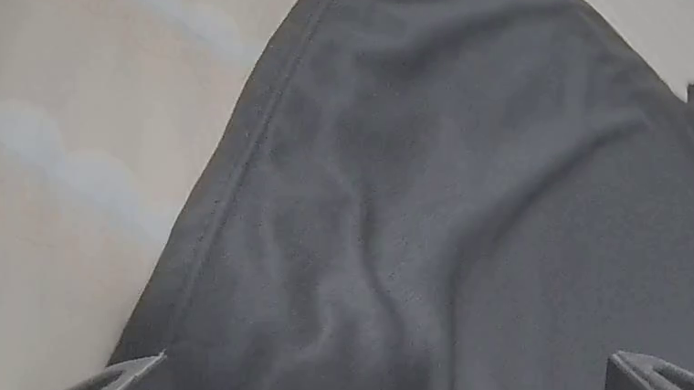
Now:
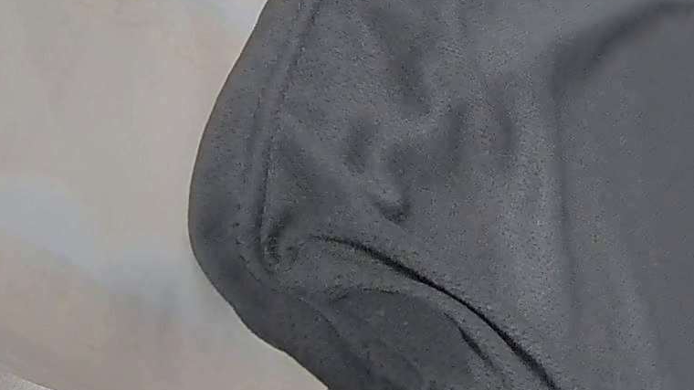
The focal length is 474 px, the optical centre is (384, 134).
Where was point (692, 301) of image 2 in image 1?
out of view
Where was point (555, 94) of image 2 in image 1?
[458, 277]
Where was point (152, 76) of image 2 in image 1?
[68, 300]
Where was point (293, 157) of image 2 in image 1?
[189, 378]
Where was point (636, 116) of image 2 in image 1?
[548, 278]
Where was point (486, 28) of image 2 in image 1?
[394, 217]
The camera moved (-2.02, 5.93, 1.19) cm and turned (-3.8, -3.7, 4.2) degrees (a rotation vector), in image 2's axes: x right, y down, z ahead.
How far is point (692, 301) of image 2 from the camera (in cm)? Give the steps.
In image 1: out of view, so can't triangulate
Depth by eye ≈ 18.5 cm
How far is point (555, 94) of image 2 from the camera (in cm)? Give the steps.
In image 1: (458, 277)
Lens distortion: small
Corrected for the turn = (458, 277) rotated by (3.8, 3.7, -4.2) degrees = (497, 238)
Disparity in y = 238 - 94 = 144 px
Pixels from centre = 238 - 134 = 104 px
Depth = (focal length * move down - pixels from centre * move ahead) / disparity = (474 * 5.93 - 104 * 1.19) / 144 = (2810.82 - 123.76) / 144 = 2687.06 / 144 = 18.7 cm
